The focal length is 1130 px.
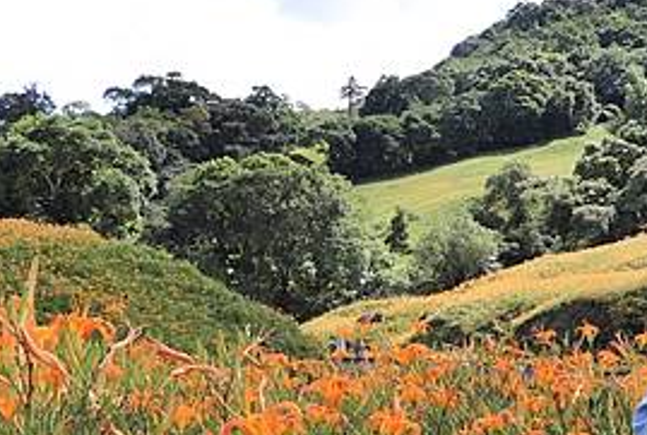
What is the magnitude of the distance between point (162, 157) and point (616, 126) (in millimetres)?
2598

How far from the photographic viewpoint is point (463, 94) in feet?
23.1

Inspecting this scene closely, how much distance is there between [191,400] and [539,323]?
4604mm

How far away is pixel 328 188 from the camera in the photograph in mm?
7958

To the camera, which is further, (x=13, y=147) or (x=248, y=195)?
(x=248, y=195)

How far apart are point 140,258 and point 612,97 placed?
303cm

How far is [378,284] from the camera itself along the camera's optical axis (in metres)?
8.77

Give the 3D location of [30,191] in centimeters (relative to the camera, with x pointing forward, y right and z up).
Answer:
(548, -134, 12)

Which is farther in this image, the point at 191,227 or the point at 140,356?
the point at 191,227

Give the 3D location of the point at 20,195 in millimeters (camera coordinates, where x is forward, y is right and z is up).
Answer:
(5386, -1363, 93)

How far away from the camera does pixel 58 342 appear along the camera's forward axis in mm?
1202

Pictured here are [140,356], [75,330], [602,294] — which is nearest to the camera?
[75,330]

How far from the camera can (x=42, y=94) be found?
4.76 meters

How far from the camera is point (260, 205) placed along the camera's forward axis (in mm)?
7685

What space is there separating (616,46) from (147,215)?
9.31 feet

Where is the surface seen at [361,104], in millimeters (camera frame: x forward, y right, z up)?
(8022, 276, 789)

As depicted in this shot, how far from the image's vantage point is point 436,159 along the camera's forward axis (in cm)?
775

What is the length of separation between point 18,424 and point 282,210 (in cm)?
664

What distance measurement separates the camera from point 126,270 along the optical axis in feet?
15.4

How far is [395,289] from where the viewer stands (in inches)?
350

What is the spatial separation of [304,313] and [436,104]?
189 centimetres

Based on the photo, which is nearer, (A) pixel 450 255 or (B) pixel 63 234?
(B) pixel 63 234

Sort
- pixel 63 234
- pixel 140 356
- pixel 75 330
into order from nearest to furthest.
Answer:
pixel 75 330
pixel 140 356
pixel 63 234
